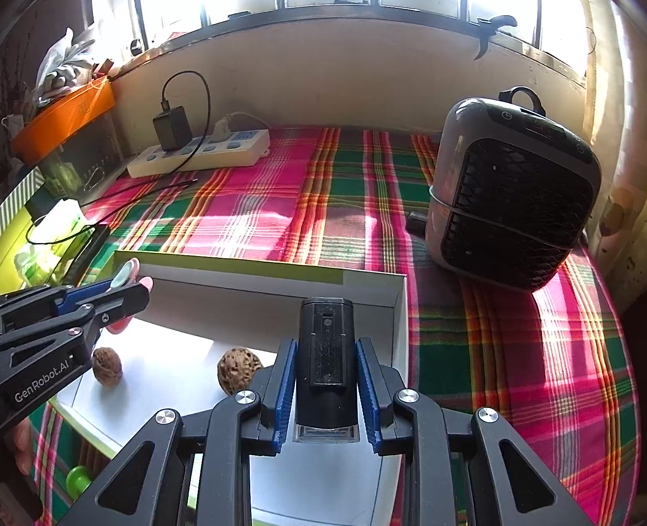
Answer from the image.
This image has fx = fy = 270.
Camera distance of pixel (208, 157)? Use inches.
The depth of pixel (208, 157) is 12.7 in.
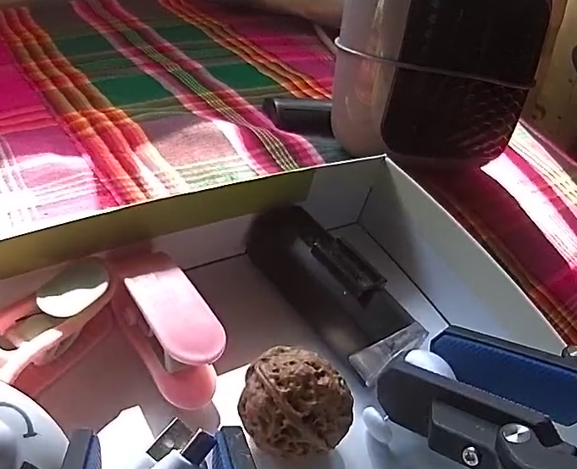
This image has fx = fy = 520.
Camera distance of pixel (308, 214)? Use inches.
The depth of pixel (308, 214) is 7.5 in.
